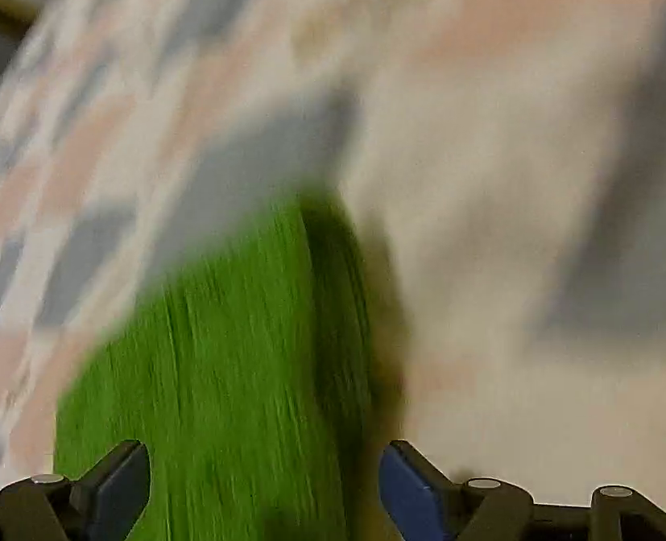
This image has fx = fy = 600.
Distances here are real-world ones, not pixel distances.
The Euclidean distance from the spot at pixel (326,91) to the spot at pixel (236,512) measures 19 centimetres.
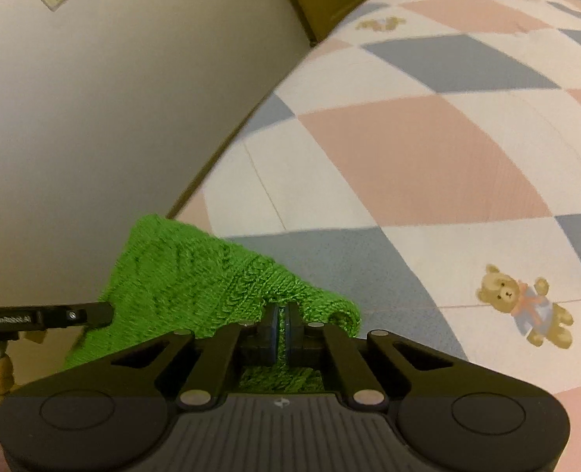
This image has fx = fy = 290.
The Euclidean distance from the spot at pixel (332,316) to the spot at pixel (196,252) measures 10 centimetres.
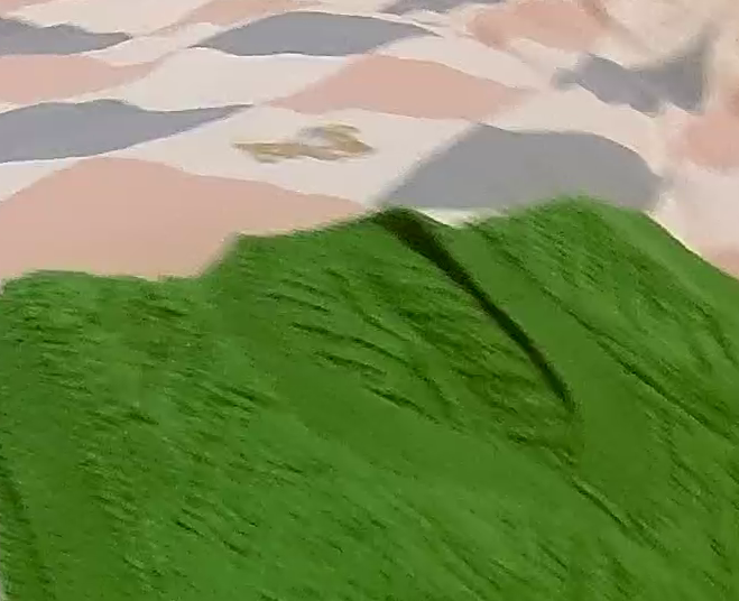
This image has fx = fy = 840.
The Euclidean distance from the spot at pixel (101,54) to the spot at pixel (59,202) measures 29 centimetres.
